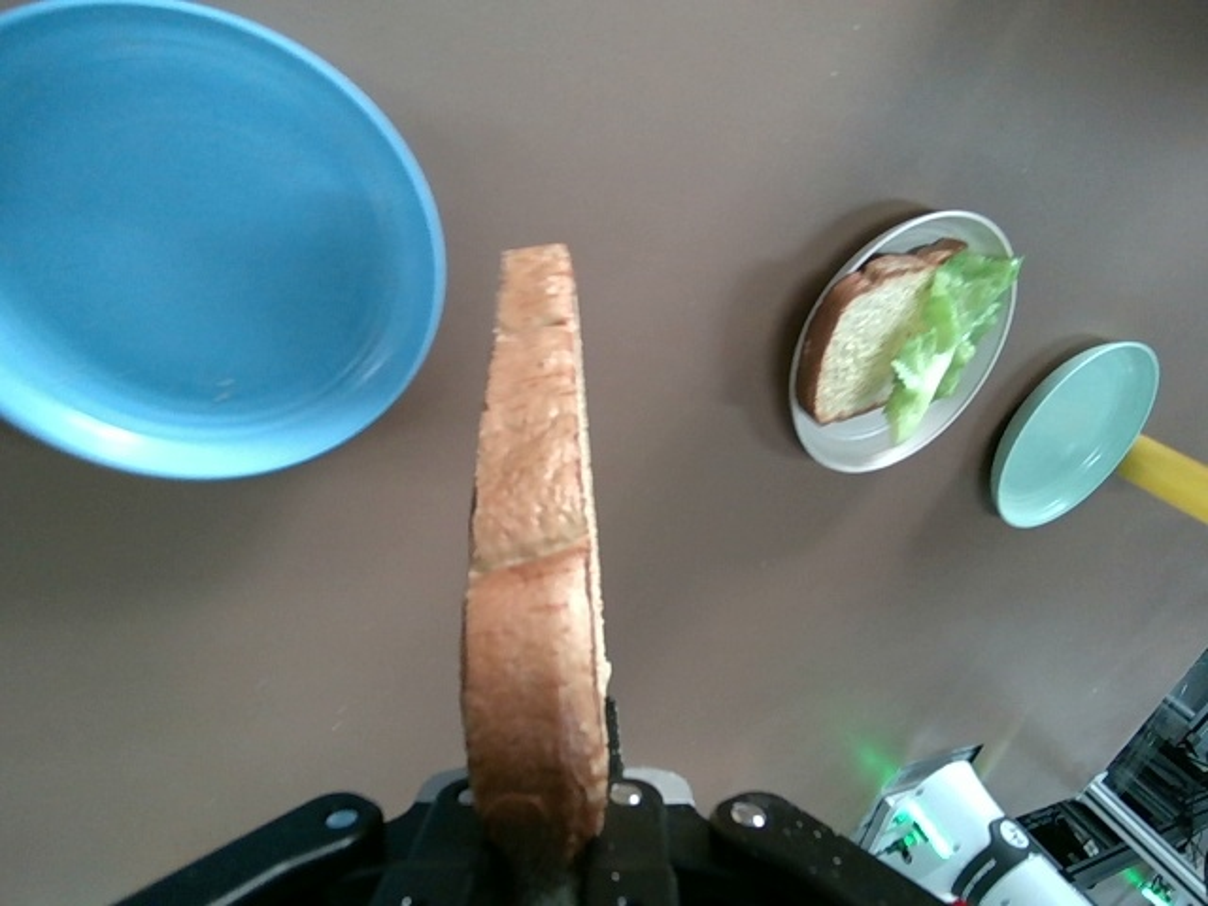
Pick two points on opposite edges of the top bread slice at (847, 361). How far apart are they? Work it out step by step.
Actual size ≈ 11.7 cm
Edges: (817, 421), (902, 255)
Size in the image = √((902 - 817)² + (421 - 255)²) = 186 px
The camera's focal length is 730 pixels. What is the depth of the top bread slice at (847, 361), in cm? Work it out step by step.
Depth = focal length × actual size / size in the image = 730 × 11.7 / 186 = 45.9 cm
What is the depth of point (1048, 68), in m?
0.47
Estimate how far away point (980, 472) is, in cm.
69.1
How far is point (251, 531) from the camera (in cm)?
40.2
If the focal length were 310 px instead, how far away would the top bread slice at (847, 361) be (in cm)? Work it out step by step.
Depth = focal length × actual size / size in the image = 310 × 11.7 / 186 = 19.5 cm
